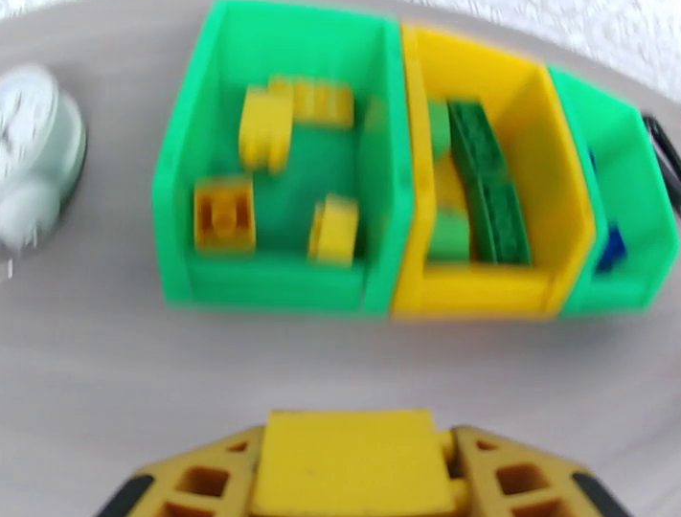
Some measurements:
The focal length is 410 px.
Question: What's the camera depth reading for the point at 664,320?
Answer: Somewhere near 304 millimetres.

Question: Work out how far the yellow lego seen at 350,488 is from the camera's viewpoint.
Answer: Roughly 63 millimetres from the viewpoint.

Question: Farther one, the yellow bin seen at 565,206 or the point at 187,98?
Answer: the yellow bin seen at 565,206

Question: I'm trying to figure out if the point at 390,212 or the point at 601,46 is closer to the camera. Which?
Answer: Going with the point at 390,212.

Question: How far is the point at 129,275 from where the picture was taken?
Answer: Approximately 220 millimetres.

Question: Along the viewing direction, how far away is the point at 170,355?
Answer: The depth is 212 millimetres.

